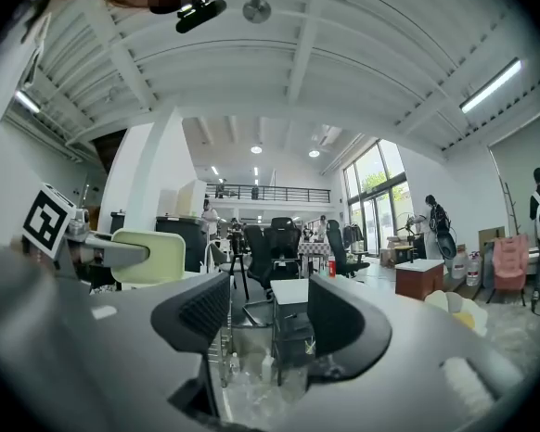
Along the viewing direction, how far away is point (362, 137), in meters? It's roughly 4.305 m from the lens.
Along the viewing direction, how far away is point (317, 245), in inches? 120.4 in from the camera.
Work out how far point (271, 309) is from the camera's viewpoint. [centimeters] Around 145.8 cm.
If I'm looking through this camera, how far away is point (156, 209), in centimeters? Roughly 121.8 cm from the viewpoint.
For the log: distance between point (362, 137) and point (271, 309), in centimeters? Best guess: 610.4 cm.
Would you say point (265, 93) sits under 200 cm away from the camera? yes
